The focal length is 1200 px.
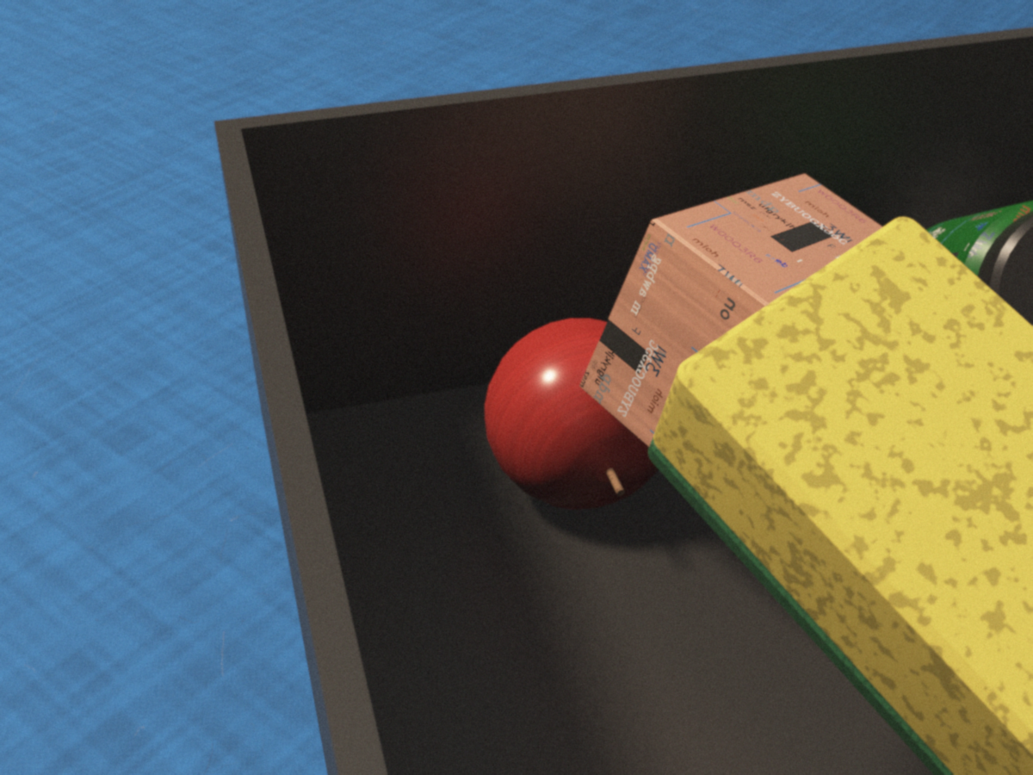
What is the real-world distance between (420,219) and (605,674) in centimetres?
16.4

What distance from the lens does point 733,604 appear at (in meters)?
0.376

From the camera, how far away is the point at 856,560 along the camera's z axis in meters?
0.223

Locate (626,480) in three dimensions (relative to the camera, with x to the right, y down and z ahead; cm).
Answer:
(3.5, 2.9, 38.3)

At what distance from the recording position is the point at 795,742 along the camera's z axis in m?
0.337

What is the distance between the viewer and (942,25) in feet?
2.489

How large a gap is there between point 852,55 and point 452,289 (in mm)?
163

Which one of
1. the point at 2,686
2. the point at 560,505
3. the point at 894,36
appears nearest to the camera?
the point at 2,686

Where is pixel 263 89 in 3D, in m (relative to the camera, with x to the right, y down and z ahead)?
(-0.143, -0.168, 0.679)

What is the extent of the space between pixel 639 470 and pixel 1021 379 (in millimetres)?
155

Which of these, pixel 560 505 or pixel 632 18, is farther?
pixel 632 18

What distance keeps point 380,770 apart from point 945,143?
354mm

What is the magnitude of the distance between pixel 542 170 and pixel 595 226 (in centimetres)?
3.3

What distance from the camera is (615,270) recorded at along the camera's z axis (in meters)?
0.448

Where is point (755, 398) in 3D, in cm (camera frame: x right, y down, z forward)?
(4.7, 0.2, 23.7)

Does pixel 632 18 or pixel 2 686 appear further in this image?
pixel 632 18

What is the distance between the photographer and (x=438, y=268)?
16.77 inches

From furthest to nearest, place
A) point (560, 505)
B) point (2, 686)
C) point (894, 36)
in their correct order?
1. point (894, 36)
2. point (560, 505)
3. point (2, 686)

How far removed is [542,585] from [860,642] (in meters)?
0.158

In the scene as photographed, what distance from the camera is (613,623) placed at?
14.58 inches

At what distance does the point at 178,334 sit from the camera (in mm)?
493

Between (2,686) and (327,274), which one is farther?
(327,274)

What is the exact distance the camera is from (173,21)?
75.8 cm
